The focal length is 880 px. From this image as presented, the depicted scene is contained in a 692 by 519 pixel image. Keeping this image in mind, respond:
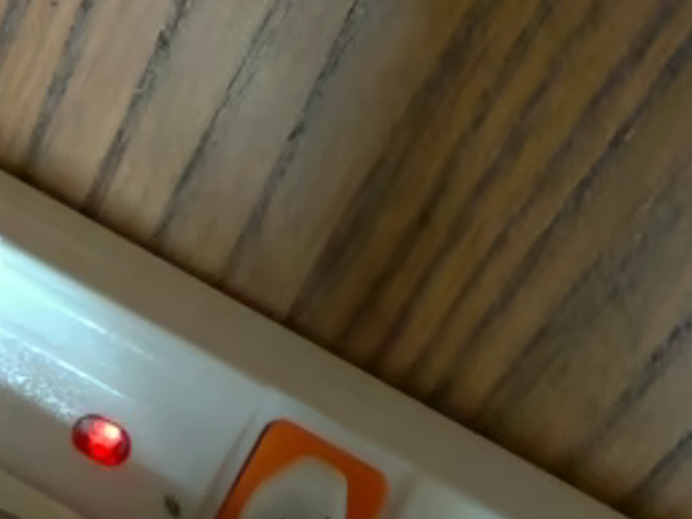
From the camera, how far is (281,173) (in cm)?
11.7

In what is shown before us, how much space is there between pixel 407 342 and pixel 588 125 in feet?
0.12

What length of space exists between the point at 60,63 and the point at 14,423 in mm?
47

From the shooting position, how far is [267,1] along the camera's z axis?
11.0 centimetres

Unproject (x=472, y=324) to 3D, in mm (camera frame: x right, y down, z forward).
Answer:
(17, 9, 120)

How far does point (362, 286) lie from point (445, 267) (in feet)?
0.04

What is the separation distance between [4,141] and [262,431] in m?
0.05

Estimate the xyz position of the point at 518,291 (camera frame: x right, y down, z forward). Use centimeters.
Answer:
(2.3, 0.4, 11.8)

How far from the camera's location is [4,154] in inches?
4.60

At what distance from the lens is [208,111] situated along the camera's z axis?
4.51 inches

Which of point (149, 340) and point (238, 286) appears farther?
point (238, 286)

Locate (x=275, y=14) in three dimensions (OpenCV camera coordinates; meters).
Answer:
(-0.009, -0.031, 0.110)

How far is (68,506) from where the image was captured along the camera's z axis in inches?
4.12

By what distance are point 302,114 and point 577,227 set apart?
3.8cm

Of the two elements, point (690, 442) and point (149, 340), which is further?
point (690, 442)

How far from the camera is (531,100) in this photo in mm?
111

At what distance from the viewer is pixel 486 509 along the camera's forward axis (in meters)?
0.10

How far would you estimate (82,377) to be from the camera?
0.335 feet

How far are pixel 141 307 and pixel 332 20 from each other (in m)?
0.04

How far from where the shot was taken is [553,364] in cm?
12.1
